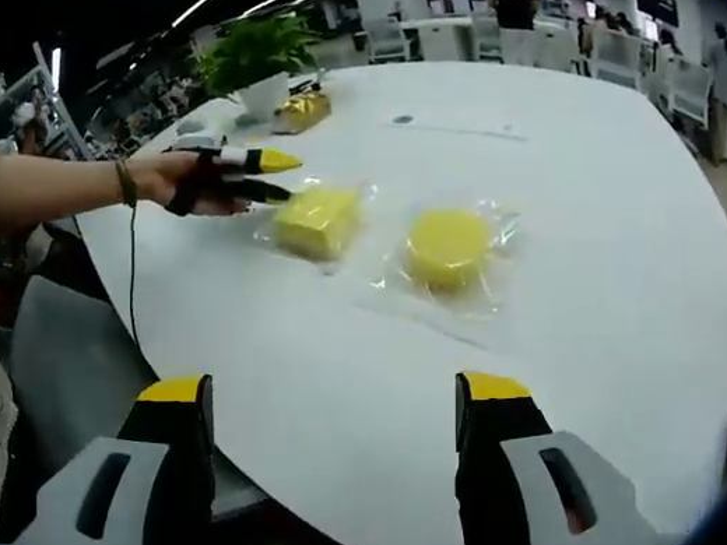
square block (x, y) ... [318, 221]
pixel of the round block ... [449, 248]
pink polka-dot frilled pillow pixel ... no pink polka-dot frilled pillow visible
